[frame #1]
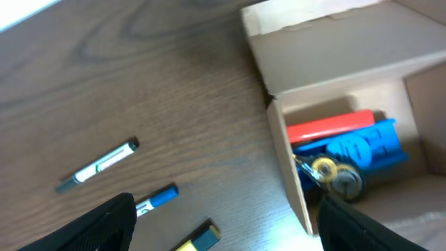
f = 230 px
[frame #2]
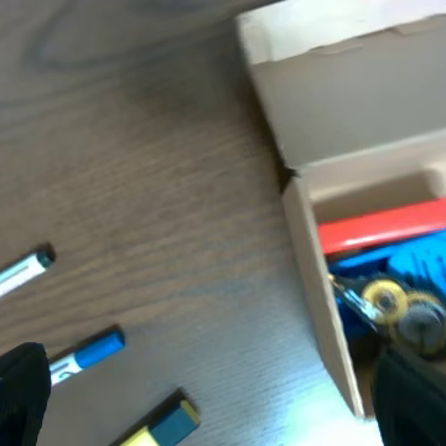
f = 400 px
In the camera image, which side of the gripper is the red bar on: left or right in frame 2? Right.
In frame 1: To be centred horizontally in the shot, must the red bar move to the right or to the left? Left.
